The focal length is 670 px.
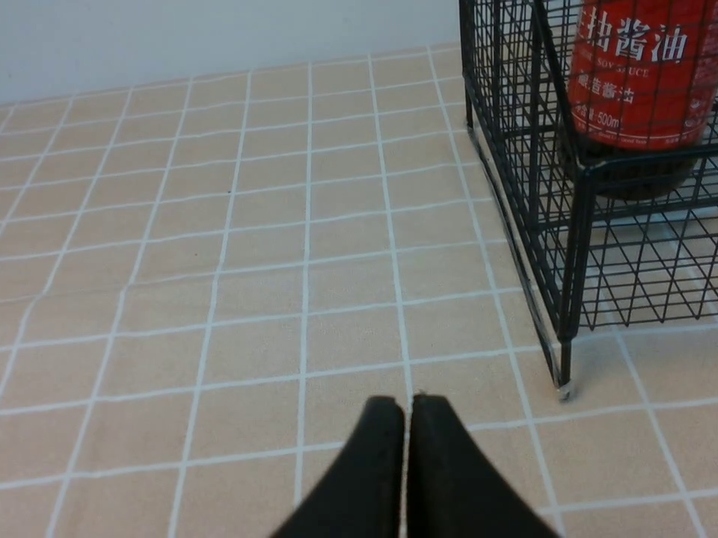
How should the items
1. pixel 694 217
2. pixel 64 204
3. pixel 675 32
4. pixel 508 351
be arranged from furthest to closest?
pixel 64 204 > pixel 694 217 > pixel 508 351 > pixel 675 32

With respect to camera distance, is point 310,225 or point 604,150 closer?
point 604,150

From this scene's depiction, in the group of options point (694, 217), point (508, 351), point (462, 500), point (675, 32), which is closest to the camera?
point (462, 500)

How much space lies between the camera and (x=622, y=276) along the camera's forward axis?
0.34 metres

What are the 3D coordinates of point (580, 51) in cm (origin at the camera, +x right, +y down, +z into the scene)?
(9.6, -9.4, 28.9)

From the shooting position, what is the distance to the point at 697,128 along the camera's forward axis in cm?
28.7

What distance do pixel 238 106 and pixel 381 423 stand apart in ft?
1.52

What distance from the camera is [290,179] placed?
44.5 cm

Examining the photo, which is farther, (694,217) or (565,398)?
(694,217)

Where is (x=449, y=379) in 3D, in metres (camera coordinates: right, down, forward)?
(0.041, 0.050, 0.303)

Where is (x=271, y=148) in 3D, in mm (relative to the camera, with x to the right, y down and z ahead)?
(-61, -85, 478)

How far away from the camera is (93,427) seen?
31.1 cm

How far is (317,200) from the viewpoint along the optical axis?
0.42 m

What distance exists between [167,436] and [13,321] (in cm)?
13.1

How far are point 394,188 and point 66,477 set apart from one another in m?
0.24

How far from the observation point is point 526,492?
258 millimetres

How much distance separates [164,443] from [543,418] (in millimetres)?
164

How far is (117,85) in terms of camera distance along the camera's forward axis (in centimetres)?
58.4

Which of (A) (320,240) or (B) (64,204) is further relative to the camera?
(B) (64,204)

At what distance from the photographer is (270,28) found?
55.5 centimetres

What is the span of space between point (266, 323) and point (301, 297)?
2.4cm

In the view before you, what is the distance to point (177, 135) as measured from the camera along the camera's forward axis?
508 mm

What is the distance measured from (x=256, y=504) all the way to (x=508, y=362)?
12.6cm
